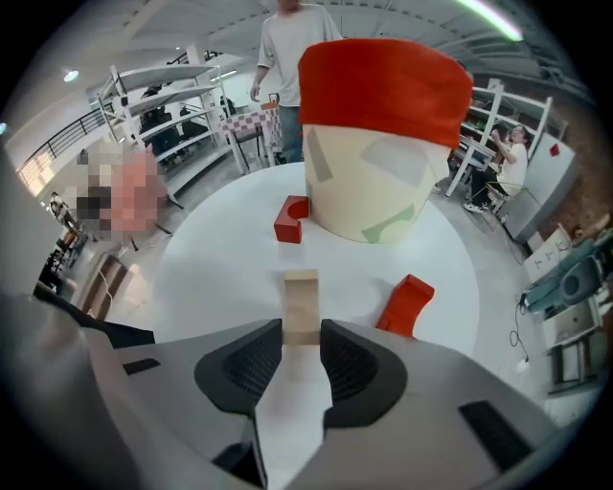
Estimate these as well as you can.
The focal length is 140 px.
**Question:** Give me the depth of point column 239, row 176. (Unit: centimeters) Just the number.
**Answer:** 175.8

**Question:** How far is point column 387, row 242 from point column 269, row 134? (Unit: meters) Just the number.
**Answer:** 1.666

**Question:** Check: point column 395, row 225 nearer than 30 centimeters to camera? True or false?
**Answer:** True.

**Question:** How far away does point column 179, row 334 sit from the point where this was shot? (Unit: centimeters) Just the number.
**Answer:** 12.0

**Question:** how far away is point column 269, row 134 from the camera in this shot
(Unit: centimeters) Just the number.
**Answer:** 126.1

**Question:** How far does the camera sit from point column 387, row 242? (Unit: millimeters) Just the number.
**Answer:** 173

